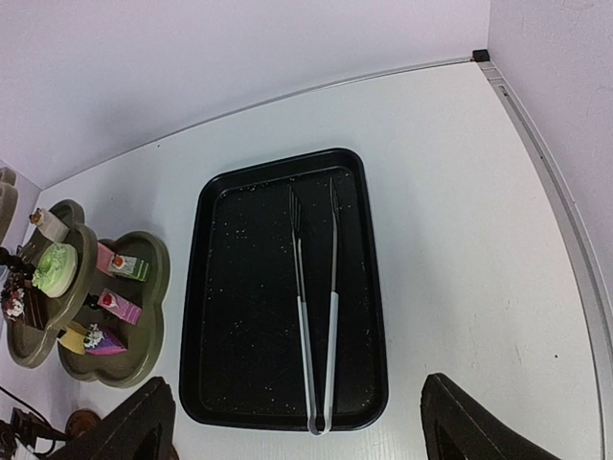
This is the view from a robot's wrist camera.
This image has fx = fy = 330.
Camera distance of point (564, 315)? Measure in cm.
I'd say 27.1 centimeters.
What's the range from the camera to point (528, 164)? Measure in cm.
I'd estimate 35.8 centimeters.
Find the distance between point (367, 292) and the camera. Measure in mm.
About 358 millimeters.
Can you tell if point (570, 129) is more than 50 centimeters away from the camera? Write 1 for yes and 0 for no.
0
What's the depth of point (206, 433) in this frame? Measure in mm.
About 336 millimeters.
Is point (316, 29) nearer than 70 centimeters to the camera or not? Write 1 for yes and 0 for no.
1
